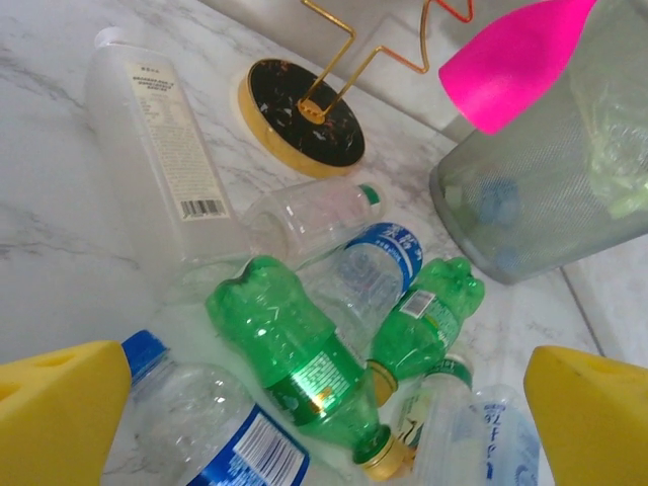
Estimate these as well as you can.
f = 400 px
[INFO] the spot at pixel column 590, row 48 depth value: 38 centimeters.
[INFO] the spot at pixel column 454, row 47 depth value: 56 centimeters.
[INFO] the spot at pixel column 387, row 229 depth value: 35 centimeters.
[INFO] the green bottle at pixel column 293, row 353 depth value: 23 centimeters.
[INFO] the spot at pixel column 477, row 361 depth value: 42 centimeters.
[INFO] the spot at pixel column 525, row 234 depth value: 47 centimeters.
